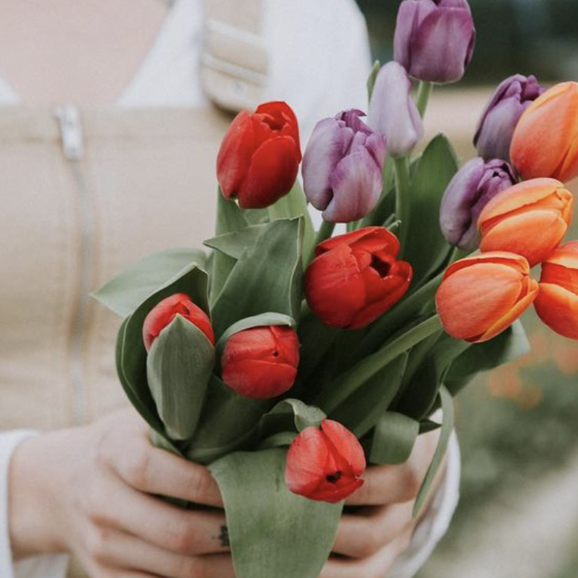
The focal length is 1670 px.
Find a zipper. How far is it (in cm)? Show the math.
Location: (85, 255)
Edges: (73, 104), (82, 424)
Span in pixels = sqrt((82 - 73)**2 + (424 - 104)**2) = 320 px
Physical span ~ 18.0 cm
Distance from the camera = focal length * physical span / span in pixels = 1670 * 18.0 / 320 = 93.9 cm
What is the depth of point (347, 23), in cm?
104.2
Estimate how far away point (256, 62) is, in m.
0.979
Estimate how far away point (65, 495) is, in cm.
84.9
